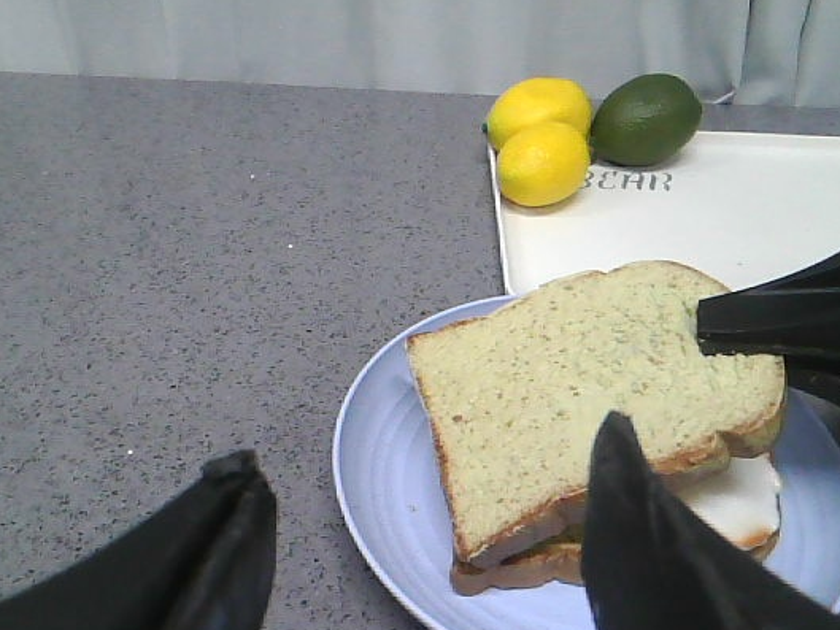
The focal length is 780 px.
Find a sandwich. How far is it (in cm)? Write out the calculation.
Location: (520, 383)
Edges: (437, 454), (785, 390)
Size in the image = √((785 - 437)² + (454 - 390)²) = 354 px
Physical size ≈ 13.7 cm
Depth = focal length · physical size / size in the image = 780 · 13.7 / 354 = 30.2 cm
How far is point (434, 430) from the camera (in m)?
0.328
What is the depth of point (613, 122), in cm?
58.8
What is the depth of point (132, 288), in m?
0.469
